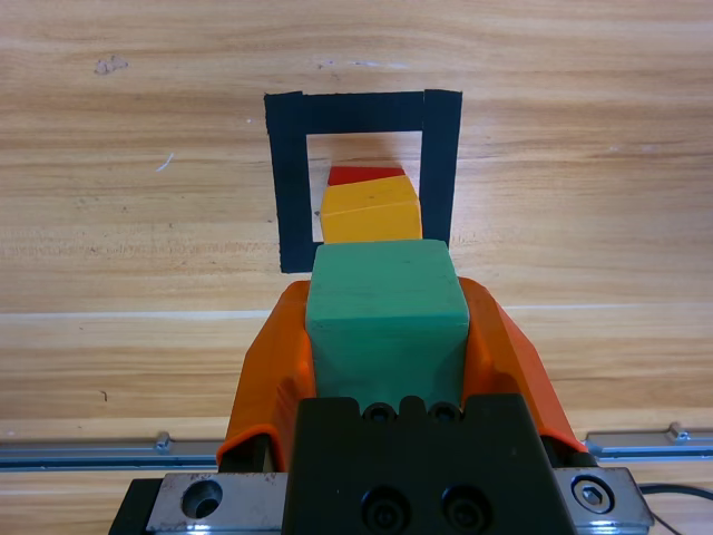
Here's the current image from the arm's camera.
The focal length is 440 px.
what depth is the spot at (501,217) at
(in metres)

approx. 0.257 m

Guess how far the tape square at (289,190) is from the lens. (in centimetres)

approx. 24.9 cm

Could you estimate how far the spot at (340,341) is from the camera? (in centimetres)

approx. 11.3 cm

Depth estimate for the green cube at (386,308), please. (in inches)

approx. 4.4 in

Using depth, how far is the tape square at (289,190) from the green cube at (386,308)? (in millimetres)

approx. 154 mm

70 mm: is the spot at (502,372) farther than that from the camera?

yes

